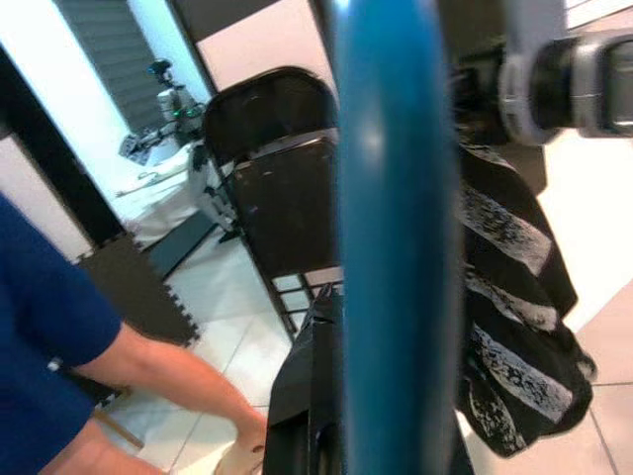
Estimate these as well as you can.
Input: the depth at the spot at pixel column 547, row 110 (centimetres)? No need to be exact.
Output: 27 centimetres from the camera.
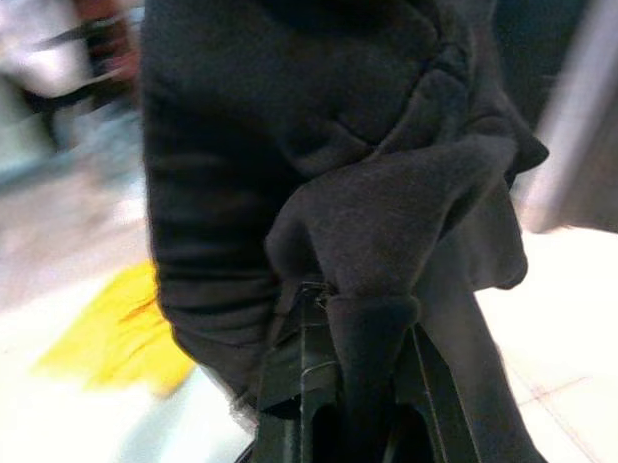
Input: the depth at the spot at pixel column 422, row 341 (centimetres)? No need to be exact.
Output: 7 centimetres from the camera.
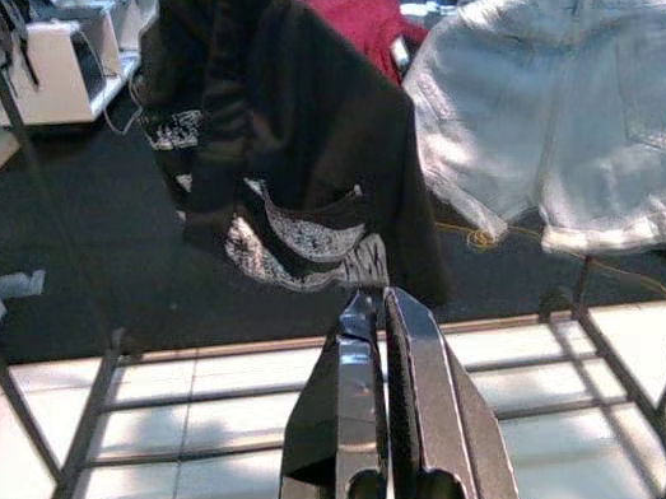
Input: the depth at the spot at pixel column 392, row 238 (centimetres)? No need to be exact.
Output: 50 centimetres from the camera.
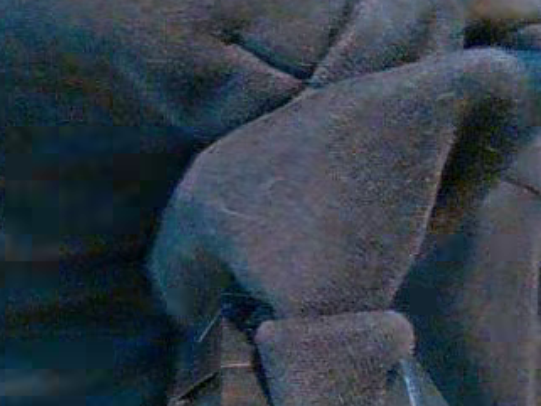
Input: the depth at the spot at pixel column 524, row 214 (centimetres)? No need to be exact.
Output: 12 centimetres from the camera.
